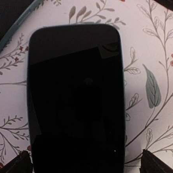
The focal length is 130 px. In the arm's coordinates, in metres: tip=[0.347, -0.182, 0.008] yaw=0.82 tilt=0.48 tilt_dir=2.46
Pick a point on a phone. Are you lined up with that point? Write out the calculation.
Phone: pixel (75, 106)
Spot straight below the gripper: (85, 160)
Error right in the image ≈ -0.007 m
Error up in the image ≈ 0.041 m
Image right, in the arm's axes = (cos(yaw), sin(yaw)) = (cos(0.82), sin(0.82)) = (0.682, 0.731)
Image up, in the arm's axes = (-sin(yaw), cos(yaw)) = (-0.731, 0.682)
Move = error right × image right + error up × image up = -0.007 × (0.682, 0.731) + 0.041 × (-0.731, 0.682) = (-0.035, 0.023) m
New position = tip + move = (0.347, -0.182) + (-0.035, 0.023) = (0.312, -0.159) m
Length of the move = √((-0.035)² + 0.023²) = 0.042 m
Lined up (within 0.02 m)? 0.042 ≥ 0.02, so no
